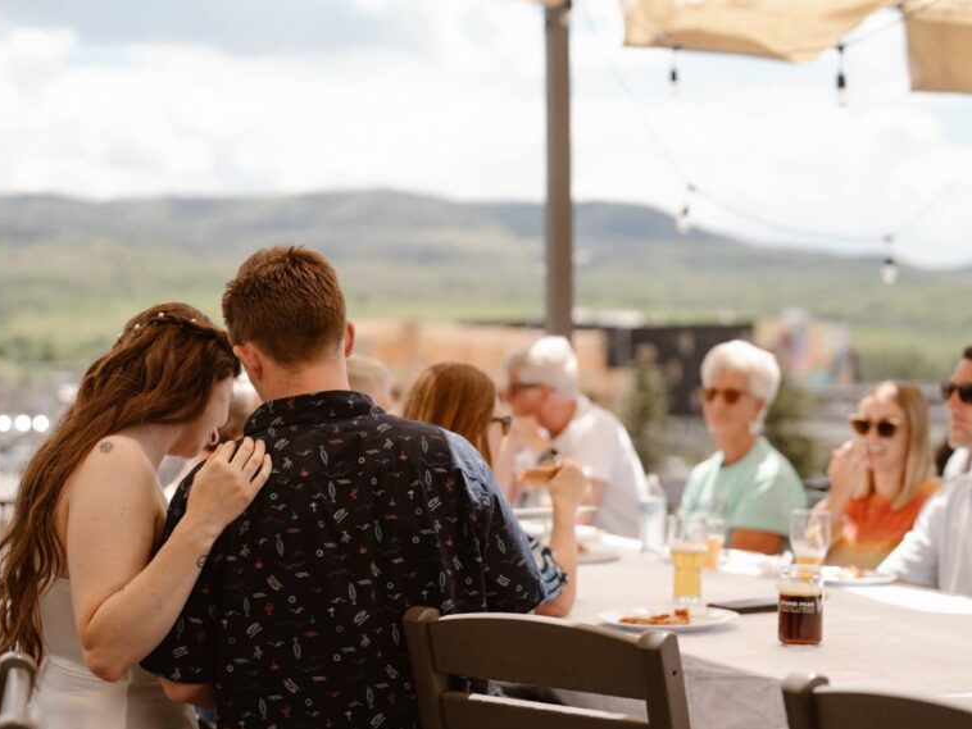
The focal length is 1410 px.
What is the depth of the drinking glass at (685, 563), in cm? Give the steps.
Edge pixels: (688, 518), (688, 608)
Real size: about 18.1 cm
Apparent size = 608 - 518 = 90 px
Distance from the camera = focal length * real size / apparent size = 1410 * 18.1 / 90 = 283.6 cm
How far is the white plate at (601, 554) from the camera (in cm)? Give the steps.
Edge pixels: (578, 554), (620, 554)
Real size: about 10.2 cm
Apparent size = 620 - 578 = 42 px
Distance from the camera = focal length * real size / apparent size = 1410 * 10.2 / 42 = 342.4 cm
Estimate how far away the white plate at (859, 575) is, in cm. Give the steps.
Edge pixels: (822, 574), (896, 580)
Real size: about 16.4 cm
Apparent size = sqrt((896 - 822)^2 + (580 - 574)^2) = 74 px
Distance from the camera = focal length * real size / apparent size = 1410 * 16.4 / 74 = 312.5 cm
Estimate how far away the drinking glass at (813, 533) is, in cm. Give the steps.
Edge pixels: (815, 506), (815, 567)
Real size: about 12.2 cm
Apparent size = 567 - 506 = 61 px
Distance from the camera = focal length * real size / apparent size = 1410 * 12.2 / 61 = 282.0 cm
